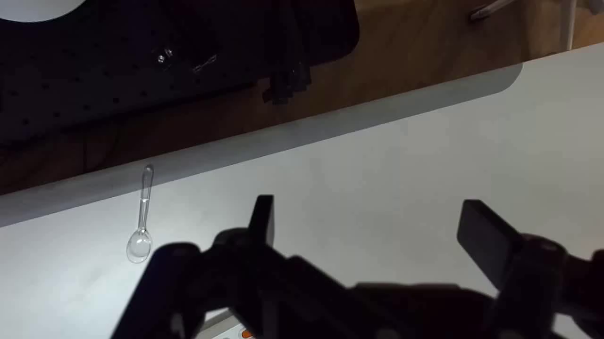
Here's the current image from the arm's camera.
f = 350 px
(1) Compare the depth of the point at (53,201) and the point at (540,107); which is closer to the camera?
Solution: The point at (53,201).
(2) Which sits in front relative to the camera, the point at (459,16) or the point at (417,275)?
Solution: The point at (417,275).
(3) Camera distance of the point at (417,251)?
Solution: 53.6 centimetres.
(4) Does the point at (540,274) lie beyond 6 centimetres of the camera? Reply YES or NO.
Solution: YES.
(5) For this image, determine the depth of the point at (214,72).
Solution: 46.9 centimetres.
